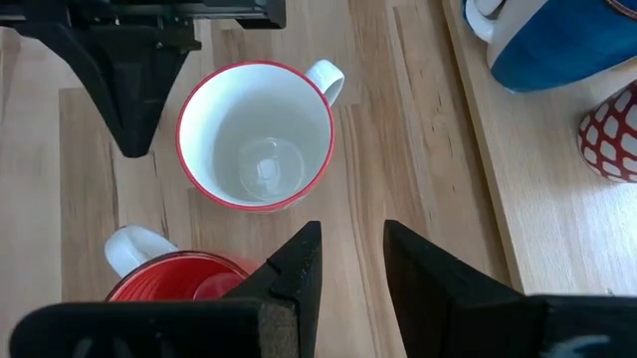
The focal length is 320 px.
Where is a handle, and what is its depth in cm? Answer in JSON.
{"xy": [135, 244], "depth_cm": 17.7}
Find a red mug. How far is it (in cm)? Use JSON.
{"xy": [202, 282], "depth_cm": 24.5}
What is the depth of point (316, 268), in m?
0.08
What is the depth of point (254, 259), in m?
0.26
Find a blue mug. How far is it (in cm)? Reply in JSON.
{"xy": [558, 40], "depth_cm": 18.6}
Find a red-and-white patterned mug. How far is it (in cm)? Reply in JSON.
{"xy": [607, 132], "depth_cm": 22.2}
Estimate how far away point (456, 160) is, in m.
0.29
